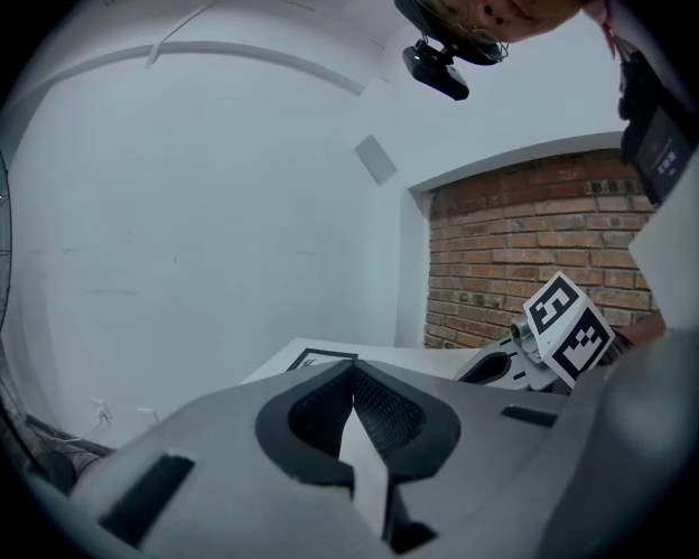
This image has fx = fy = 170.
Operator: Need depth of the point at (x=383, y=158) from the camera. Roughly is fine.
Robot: about 69 centimeters
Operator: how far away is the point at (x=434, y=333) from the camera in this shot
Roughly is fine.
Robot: about 76 centimeters
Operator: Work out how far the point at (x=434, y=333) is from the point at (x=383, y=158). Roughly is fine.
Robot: about 89 centimeters
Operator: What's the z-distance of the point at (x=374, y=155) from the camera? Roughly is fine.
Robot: about 70 centimeters
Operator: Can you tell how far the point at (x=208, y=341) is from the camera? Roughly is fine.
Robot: about 48 centimeters
